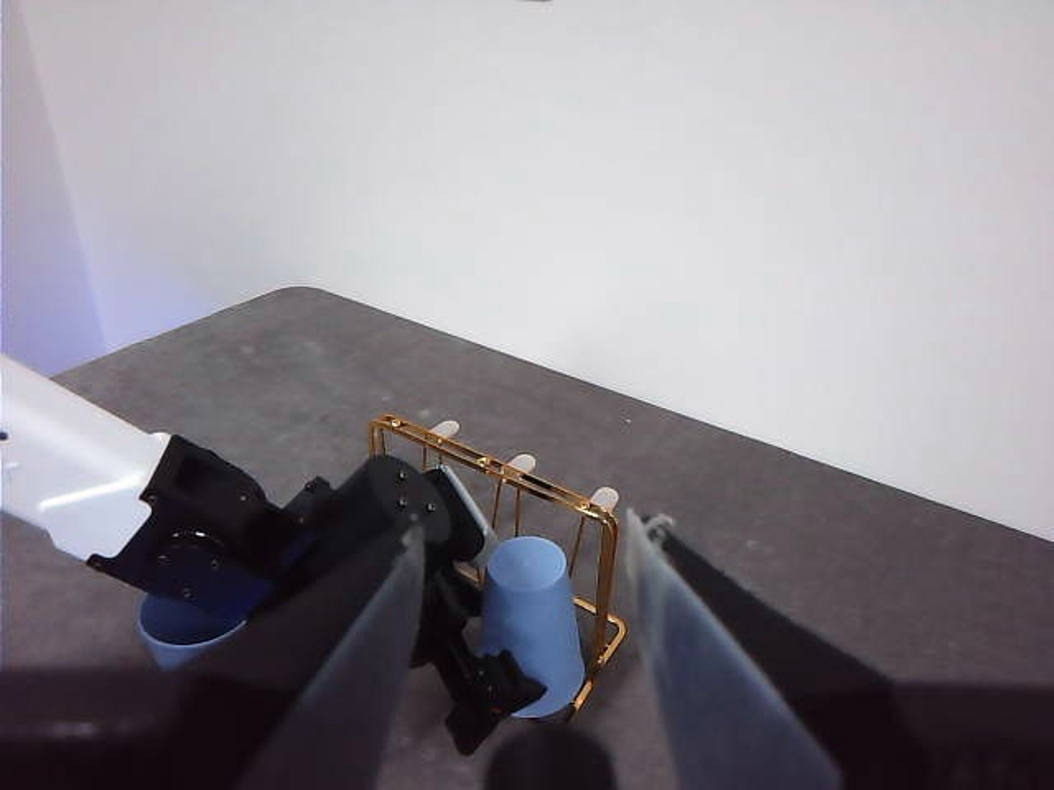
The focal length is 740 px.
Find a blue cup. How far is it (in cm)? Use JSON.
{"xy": [529, 604], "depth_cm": 48.2}
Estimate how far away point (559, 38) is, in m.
0.827
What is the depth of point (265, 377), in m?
0.954
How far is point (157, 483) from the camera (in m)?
0.359
